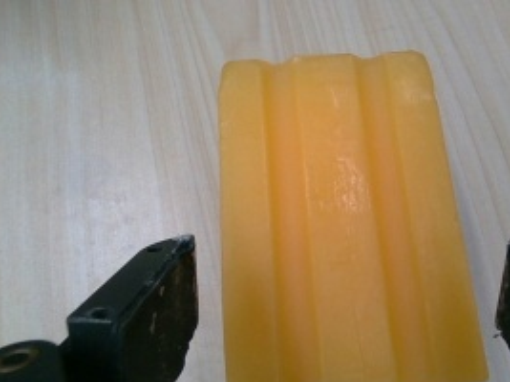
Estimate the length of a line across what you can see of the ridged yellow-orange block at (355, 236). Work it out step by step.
True size ≈ 7.0 cm
Endpoints: (222, 243), (458, 231)
Apparent size = √((458 − 222)² + (243 − 231)²) = 236 px
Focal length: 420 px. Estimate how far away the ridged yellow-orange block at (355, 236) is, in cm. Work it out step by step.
Distance = focal length × true size / apparent size = 420 × 7.0 / 236 = 12.5 cm
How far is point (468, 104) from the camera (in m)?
0.23
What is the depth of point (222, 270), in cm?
12.1
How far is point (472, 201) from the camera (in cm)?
21.8
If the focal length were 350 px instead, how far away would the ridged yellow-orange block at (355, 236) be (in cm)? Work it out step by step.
Distance = focal length × true size / apparent size = 350 × 7.0 / 236 = 10.4 cm
